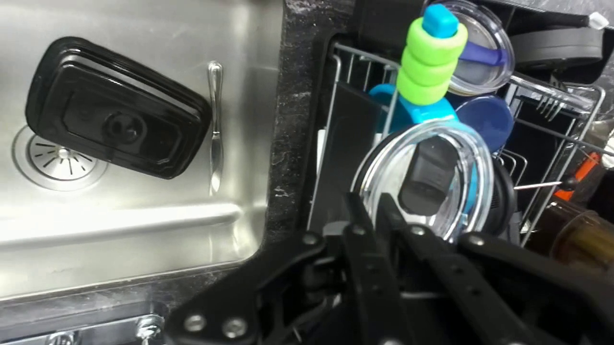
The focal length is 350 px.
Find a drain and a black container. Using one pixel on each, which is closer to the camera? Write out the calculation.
Drain: pixel (58, 168), depth ≈ 52.2 cm
Black container: pixel (107, 108), depth ≈ 45.9 cm
Comparison: 45.9 < 52.2
Answer: black container
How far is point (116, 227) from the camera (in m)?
0.588
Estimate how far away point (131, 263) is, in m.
0.555
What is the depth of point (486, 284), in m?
0.092
